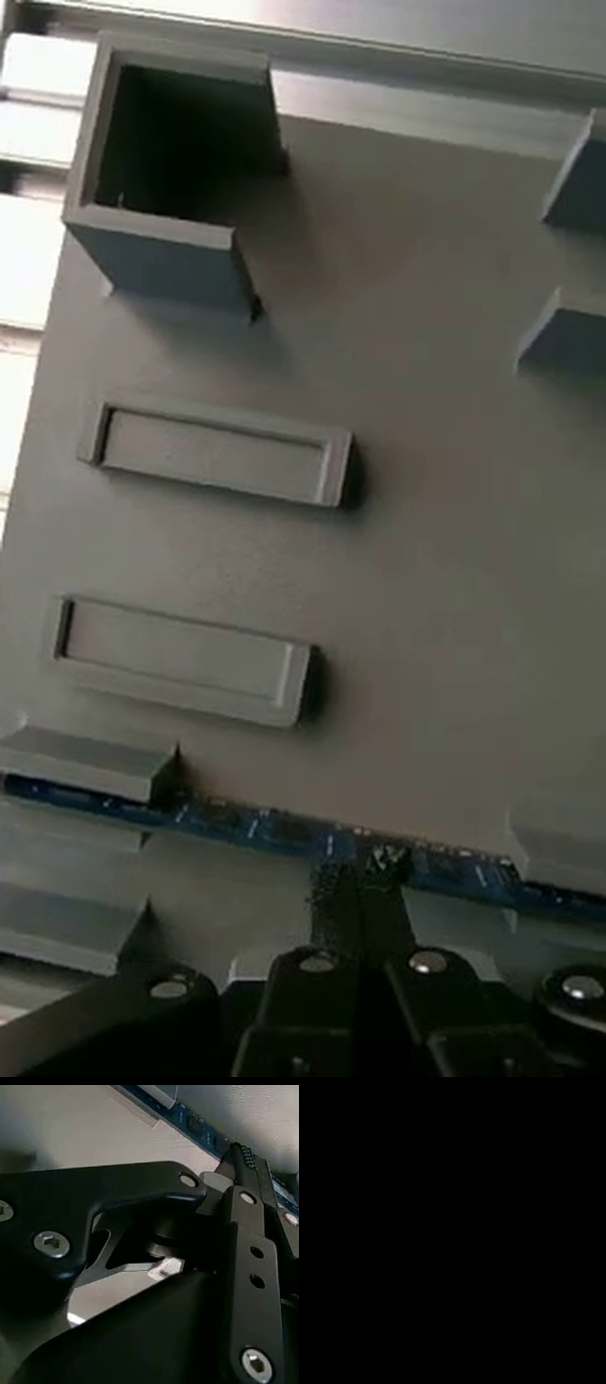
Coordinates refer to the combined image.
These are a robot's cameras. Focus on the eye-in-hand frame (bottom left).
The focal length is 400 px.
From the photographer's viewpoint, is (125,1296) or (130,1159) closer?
(130,1159)

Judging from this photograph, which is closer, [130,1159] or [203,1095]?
[203,1095]

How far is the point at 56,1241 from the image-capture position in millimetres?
81

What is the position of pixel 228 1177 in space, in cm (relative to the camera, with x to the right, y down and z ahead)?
(2.9, -2.1, 14.2)

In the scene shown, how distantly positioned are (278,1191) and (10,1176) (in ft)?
0.403

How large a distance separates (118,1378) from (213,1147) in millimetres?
121

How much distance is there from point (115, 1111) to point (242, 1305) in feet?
0.427

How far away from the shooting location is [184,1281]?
0.290ft

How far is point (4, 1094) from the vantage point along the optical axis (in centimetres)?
18.4

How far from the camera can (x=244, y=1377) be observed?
0.063m

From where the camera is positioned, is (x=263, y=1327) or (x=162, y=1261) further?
(x=162, y=1261)

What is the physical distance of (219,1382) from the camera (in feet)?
0.210

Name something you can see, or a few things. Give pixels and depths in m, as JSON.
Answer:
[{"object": "narrow point", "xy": [240, 1158], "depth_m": 0.148}]

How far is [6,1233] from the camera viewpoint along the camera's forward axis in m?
0.079

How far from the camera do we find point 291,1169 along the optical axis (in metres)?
0.190

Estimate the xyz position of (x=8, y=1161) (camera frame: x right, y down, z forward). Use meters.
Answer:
(-0.068, -0.036, 0.205)

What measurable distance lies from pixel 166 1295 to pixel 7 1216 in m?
0.035

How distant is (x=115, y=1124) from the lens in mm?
186
